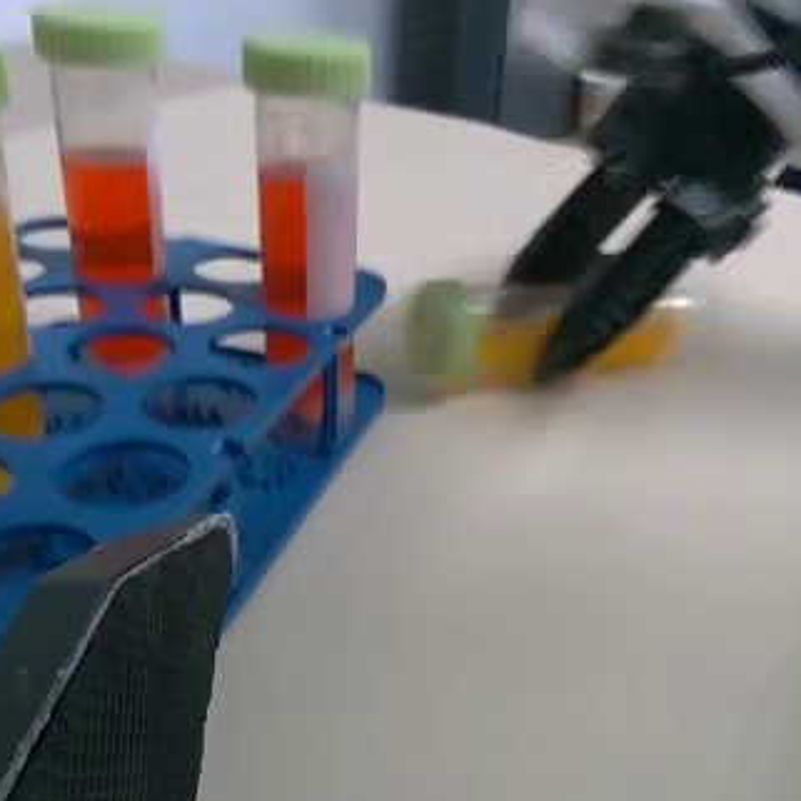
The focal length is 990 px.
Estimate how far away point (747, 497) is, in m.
0.310
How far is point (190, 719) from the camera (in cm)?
8.7
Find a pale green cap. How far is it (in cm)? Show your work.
Pixel: (285, 66)
Endpoints: (243, 66), (370, 66)
Span in pixels = 370 − 243 = 127 px
Real span ≈ 3.3 cm
Distance from the camera = focal length × real span ÷ span in pixels = 990 × 3.3 ÷ 127 = 25.7 cm
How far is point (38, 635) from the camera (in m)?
0.069
